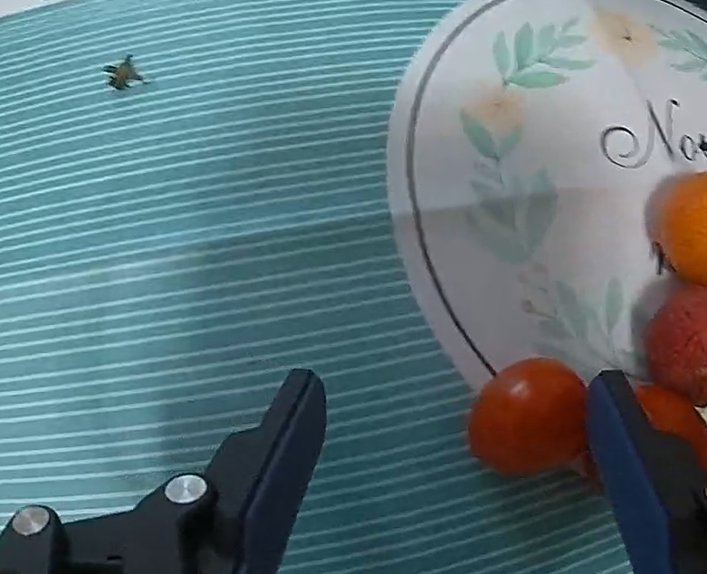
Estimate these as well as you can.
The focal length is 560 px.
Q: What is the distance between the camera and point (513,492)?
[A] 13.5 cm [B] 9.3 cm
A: [A]
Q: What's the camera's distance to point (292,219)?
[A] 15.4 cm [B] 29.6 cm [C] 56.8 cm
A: [A]
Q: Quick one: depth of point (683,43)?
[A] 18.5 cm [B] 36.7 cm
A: [A]
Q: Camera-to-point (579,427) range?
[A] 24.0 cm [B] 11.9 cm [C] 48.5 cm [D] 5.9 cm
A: [B]
